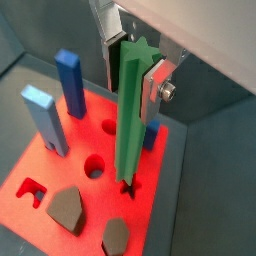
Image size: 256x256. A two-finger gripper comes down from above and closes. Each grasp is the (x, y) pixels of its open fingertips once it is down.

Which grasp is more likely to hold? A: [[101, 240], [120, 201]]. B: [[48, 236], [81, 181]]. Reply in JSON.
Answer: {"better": "B", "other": "misses"}

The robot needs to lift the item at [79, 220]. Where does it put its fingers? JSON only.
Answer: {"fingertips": [[50, 235], [88, 192]]}

